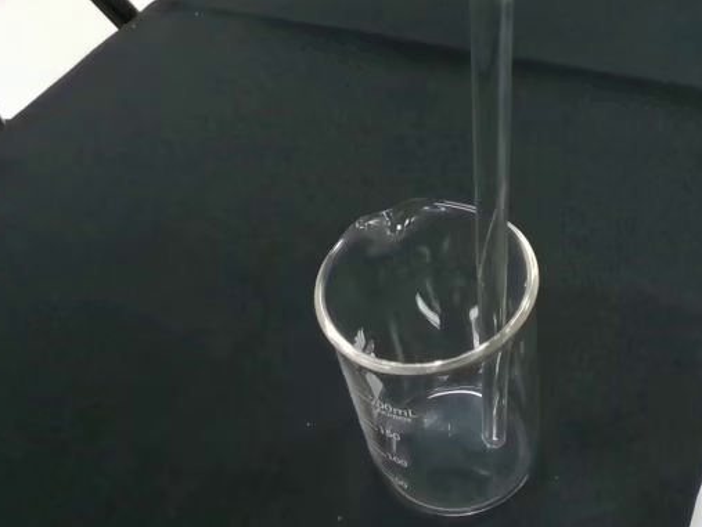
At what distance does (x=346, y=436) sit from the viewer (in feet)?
1.092

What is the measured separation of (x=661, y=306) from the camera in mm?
344

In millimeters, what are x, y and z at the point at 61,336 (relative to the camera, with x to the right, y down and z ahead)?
(-133, 34, 397)

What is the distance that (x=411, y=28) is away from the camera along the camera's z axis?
513mm

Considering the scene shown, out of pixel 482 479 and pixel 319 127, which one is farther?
pixel 319 127

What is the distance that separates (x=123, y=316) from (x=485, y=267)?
0.639ft

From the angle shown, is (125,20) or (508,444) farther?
(125,20)

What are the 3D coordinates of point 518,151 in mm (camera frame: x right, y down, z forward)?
(84, -57, 423)

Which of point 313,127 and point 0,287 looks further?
point 313,127

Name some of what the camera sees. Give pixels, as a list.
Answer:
- beaker (427, 375)

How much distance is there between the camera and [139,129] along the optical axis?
496 millimetres

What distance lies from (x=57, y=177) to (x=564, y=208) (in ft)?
0.909

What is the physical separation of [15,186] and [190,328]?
0.539 ft

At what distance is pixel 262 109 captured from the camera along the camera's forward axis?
486 mm

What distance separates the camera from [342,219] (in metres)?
0.415

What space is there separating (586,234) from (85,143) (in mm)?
290

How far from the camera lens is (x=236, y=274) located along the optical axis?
0.403 m

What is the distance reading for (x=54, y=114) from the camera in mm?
522
